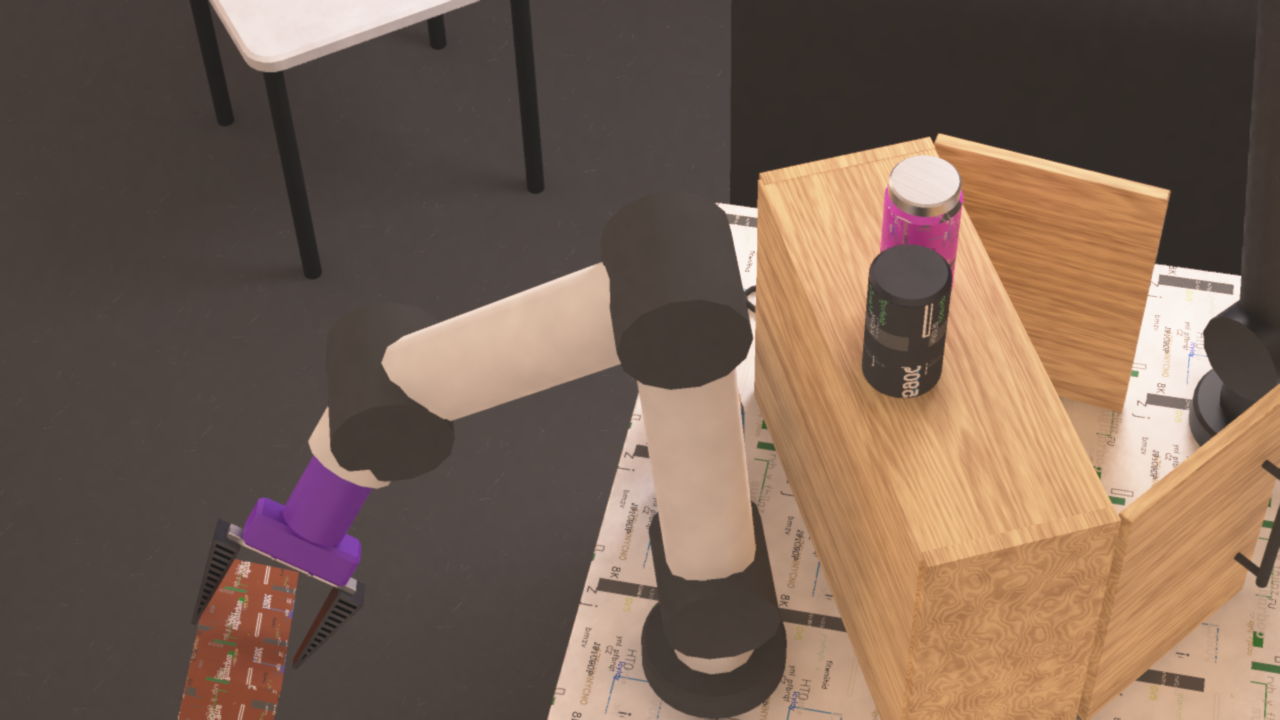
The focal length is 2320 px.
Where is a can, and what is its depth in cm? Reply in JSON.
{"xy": [906, 320], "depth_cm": 182.6}
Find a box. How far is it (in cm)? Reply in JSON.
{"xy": [241, 646], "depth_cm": 194.4}
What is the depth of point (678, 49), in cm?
387.7
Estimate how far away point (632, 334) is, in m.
1.662
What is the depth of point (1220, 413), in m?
2.226
